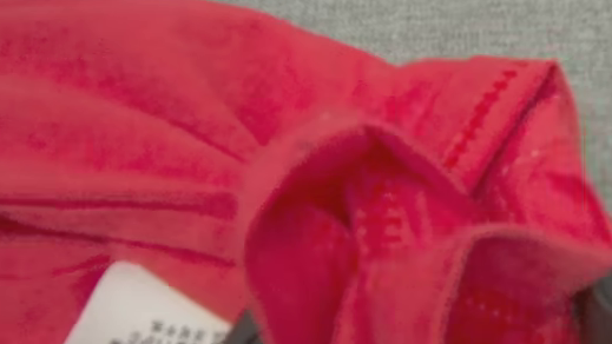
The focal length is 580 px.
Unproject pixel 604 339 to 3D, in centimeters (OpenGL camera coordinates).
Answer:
(4.1, -2.4, -7.4)

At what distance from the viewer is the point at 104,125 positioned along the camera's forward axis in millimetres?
112

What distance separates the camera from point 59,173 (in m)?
0.11

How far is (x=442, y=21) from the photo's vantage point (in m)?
0.12

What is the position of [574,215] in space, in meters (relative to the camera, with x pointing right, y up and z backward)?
(0.039, -0.006, -0.079)

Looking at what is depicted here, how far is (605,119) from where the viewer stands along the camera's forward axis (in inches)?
3.75

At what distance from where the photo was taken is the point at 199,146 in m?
0.11

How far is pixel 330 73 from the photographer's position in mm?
114

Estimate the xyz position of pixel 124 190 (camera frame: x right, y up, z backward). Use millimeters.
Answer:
(-29, -3, -107)

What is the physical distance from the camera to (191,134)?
110 mm

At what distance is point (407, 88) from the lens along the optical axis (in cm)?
10.6

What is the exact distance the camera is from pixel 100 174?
110 mm
